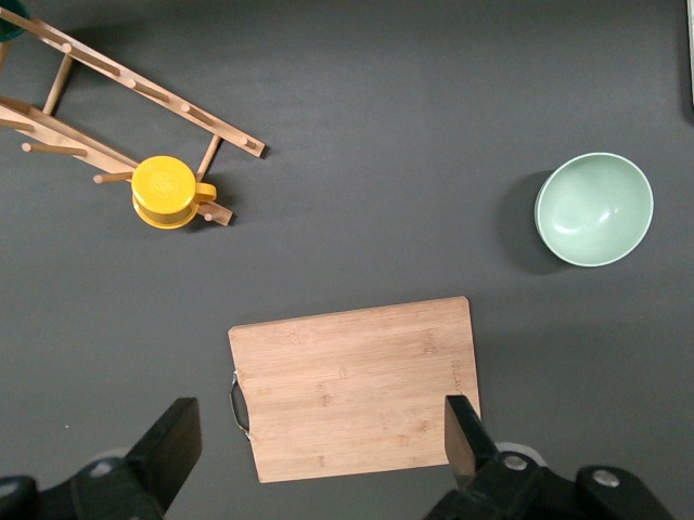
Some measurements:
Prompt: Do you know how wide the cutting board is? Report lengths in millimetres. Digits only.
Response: 325

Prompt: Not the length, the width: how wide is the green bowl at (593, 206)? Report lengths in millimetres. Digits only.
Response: 135

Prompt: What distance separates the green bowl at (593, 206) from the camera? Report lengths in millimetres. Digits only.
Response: 536

